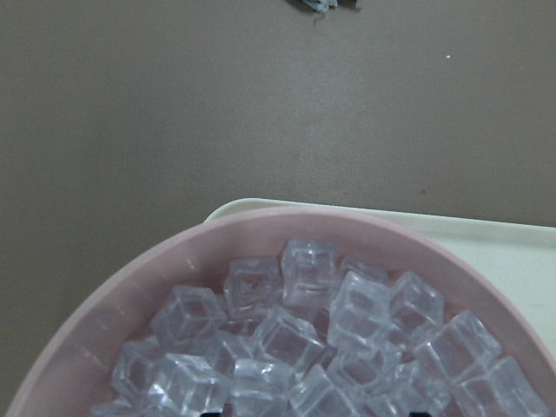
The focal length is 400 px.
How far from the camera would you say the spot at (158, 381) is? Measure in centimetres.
16.2 cm.
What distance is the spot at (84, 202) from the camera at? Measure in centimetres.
25.2 cm.
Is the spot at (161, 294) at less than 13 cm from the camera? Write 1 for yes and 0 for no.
0
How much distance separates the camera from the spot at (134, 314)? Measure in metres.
0.161 m.
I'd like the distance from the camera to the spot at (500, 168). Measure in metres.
0.292 m.
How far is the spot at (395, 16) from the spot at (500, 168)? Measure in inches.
5.9 in.
